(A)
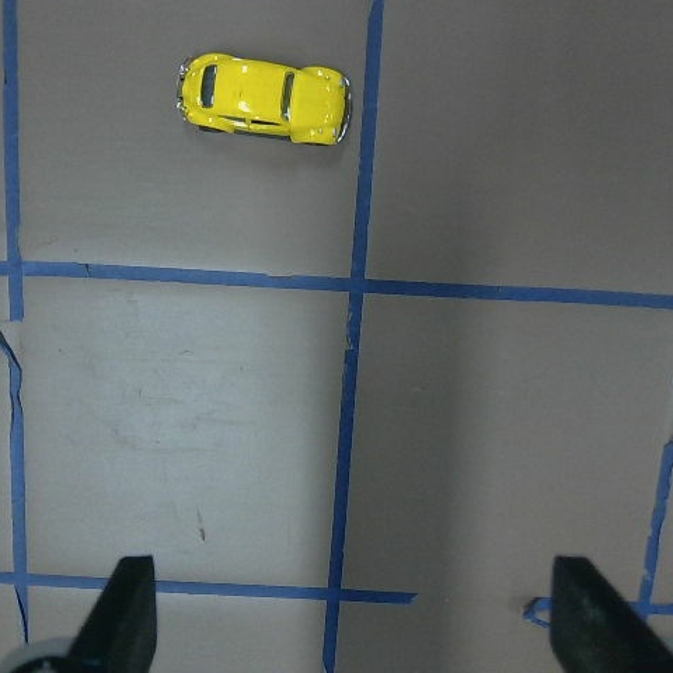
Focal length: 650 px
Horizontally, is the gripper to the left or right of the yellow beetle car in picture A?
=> Right.
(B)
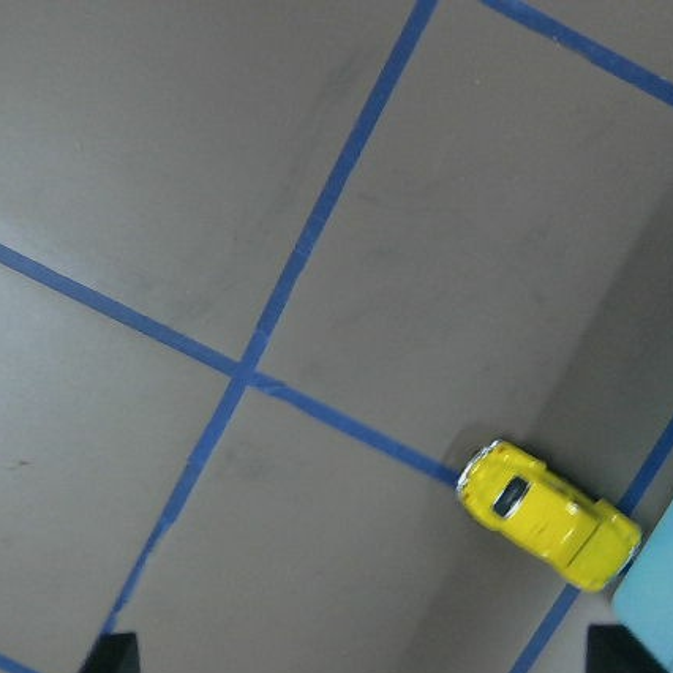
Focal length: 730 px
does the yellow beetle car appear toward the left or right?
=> Right.
